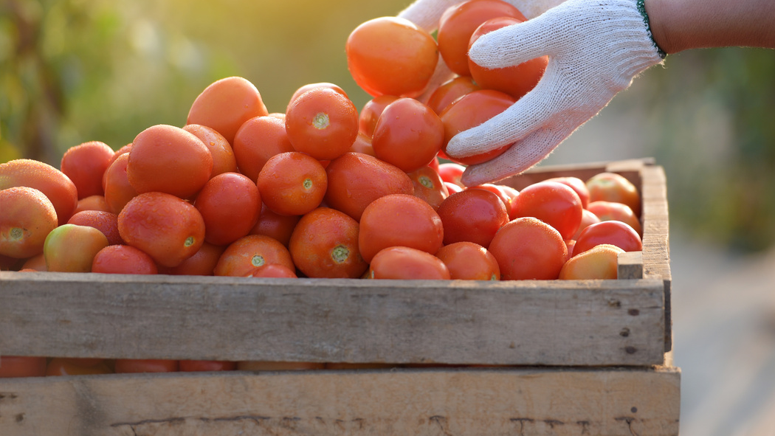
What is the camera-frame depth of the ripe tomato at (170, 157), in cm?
177.7
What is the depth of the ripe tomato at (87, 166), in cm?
188.2
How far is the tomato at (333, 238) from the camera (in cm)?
179.5
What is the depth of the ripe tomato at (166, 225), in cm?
176.1
